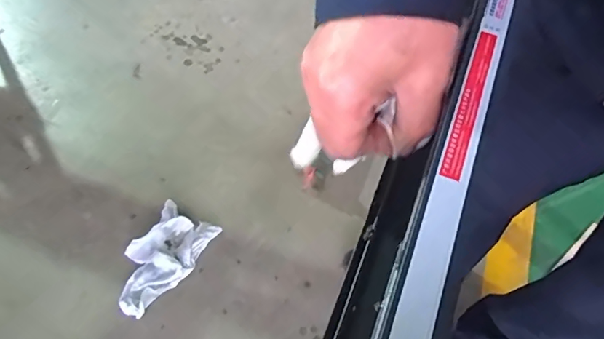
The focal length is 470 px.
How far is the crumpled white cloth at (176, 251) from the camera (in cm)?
108.2
